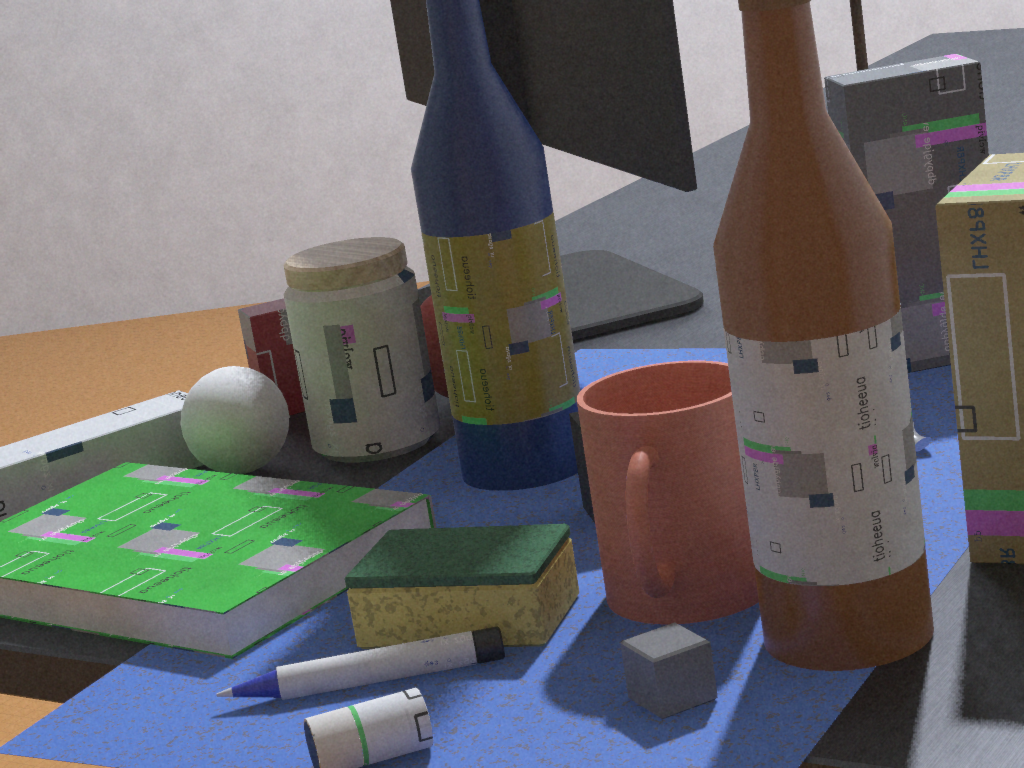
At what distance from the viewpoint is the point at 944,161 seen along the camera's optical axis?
1283mm

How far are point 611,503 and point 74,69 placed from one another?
148.98 inches

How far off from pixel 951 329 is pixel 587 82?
1.610 ft

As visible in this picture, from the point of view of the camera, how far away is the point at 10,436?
396.5 centimetres

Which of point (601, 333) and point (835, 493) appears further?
point (601, 333)

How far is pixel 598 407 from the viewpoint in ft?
3.397

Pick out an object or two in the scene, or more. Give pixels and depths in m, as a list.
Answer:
- mug [668, 492]: 0.982 m
- book [192, 554]: 1.123 m

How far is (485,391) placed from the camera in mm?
1205

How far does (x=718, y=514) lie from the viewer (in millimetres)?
988

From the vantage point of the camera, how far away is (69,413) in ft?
13.311

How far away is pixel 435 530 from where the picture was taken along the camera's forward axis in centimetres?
106.3

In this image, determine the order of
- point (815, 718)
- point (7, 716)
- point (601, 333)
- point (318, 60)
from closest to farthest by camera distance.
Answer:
point (815, 718), point (601, 333), point (7, 716), point (318, 60)

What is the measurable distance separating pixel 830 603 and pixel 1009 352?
15.3 centimetres

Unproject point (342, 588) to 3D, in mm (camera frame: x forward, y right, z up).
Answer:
(1108, -88, -106)

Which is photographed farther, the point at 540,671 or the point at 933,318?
the point at 933,318

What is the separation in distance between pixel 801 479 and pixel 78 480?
56.0 centimetres

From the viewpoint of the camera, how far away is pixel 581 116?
144.3cm

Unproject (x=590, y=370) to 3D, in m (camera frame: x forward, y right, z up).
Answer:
(1.428, 0.052, 0.009)
